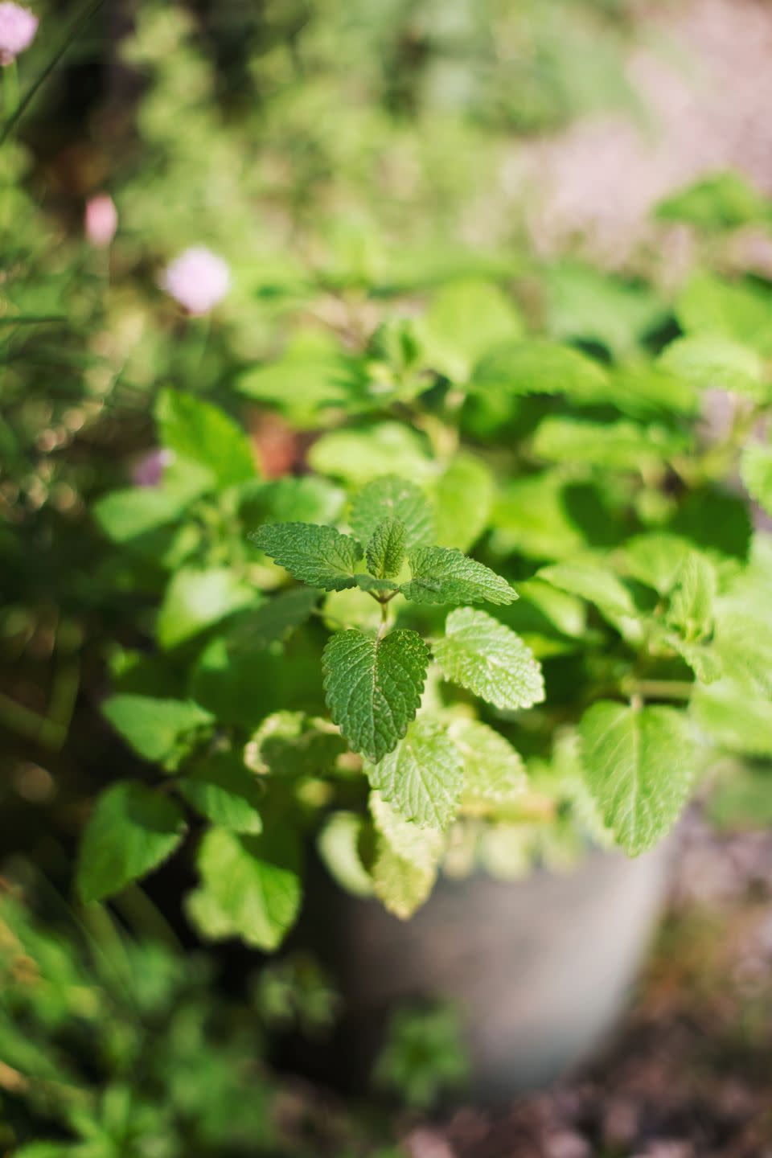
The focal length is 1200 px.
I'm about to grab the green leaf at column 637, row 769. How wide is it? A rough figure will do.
54 mm
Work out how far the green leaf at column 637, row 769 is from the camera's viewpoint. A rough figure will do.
450 mm
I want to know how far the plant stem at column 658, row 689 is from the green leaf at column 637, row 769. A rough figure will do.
65 mm
